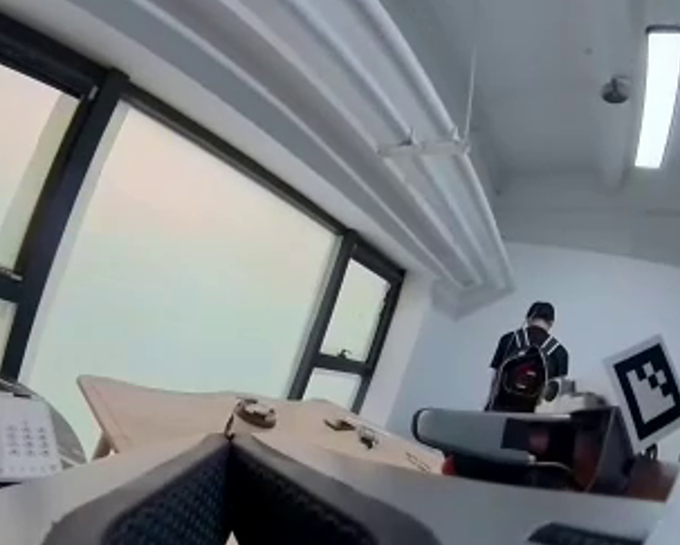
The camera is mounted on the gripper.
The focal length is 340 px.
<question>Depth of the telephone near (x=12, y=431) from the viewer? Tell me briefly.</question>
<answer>0.36m or so.</answer>
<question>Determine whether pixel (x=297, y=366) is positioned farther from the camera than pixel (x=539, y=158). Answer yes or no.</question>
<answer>No.</answer>
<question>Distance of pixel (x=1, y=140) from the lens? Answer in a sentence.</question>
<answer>I'd estimate 0.71m.</answer>
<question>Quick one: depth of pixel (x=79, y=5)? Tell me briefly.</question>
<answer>0.62m, roughly.</answer>
